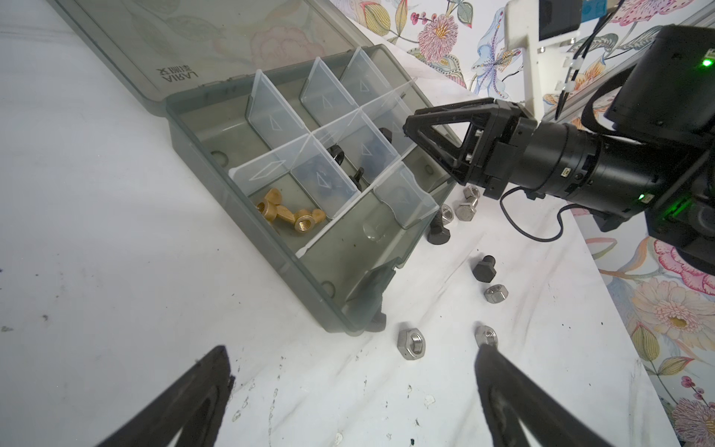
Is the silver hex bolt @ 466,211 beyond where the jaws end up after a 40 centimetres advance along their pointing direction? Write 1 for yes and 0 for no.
0
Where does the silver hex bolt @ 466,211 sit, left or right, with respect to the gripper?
Right
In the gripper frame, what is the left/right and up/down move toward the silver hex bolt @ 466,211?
16.4 centimetres right, 6.5 centimetres down
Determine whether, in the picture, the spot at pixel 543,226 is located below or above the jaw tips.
Above
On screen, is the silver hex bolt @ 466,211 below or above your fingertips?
Above
